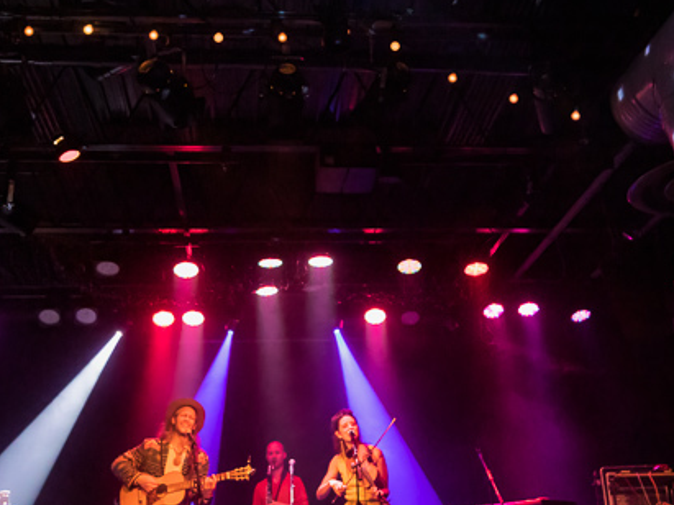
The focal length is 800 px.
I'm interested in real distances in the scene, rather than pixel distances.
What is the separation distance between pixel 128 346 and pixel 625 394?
7178 millimetres

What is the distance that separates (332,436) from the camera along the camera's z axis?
11.7m

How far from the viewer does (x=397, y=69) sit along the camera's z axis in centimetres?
600

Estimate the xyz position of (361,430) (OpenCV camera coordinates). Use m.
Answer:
(0.36, 2.61, 11.91)

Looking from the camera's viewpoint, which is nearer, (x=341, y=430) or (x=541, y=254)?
(x=341, y=430)

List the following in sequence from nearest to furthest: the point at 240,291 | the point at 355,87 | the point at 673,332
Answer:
the point at 355,87 < the point at 673,332 < the point at 240,291

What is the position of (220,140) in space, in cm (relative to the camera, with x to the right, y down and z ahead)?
(-103, -99, 703)

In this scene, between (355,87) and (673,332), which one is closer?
(355,87)

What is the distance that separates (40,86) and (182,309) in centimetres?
439

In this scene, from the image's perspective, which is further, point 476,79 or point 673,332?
point 673,332

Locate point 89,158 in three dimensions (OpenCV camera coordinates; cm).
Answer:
(-242, -93, 780)

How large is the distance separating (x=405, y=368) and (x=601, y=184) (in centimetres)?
530

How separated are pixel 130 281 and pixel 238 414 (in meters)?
2.63

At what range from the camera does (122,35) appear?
232 inches

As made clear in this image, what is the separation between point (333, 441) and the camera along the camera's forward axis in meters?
11.7

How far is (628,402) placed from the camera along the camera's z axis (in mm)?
11318

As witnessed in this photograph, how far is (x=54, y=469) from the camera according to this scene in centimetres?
1110

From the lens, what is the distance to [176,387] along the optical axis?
11813 millimetres

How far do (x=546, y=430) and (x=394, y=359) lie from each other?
7.84ft

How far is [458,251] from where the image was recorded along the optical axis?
34.5 feet

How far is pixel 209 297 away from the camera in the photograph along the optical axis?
10.6 meters

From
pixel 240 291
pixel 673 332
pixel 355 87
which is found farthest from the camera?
pixel 240 291

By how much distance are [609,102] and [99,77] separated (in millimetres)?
4144
